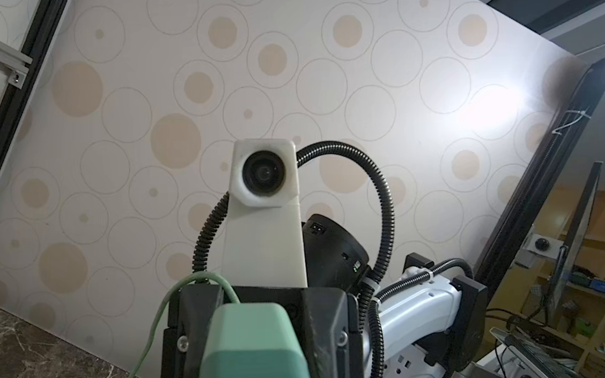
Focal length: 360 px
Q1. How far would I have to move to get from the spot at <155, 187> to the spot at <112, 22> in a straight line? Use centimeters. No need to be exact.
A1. around 32 cm

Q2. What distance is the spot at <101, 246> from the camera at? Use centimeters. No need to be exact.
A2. around 71 cm

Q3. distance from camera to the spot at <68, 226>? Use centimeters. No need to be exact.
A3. around 69 cm

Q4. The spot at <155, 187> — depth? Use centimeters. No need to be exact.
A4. around 72 cm

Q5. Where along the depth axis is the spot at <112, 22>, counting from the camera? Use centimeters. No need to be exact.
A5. around 70 cm

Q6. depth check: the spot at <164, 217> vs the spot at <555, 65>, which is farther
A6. the spot at <555, 65>

